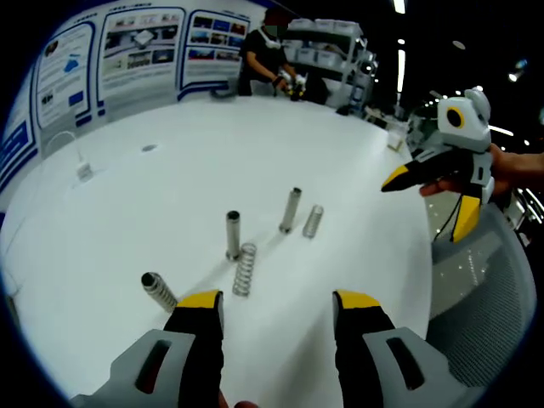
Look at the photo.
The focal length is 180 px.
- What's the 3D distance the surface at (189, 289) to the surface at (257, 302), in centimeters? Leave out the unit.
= 6.3
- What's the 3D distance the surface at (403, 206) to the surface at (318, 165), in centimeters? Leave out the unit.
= 20.9
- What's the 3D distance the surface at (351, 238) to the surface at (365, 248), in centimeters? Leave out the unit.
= 2.4
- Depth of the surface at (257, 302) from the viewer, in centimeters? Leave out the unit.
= 14.4
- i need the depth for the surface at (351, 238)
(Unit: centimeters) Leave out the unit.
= 22.3
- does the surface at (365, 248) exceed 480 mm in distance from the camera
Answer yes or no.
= No.
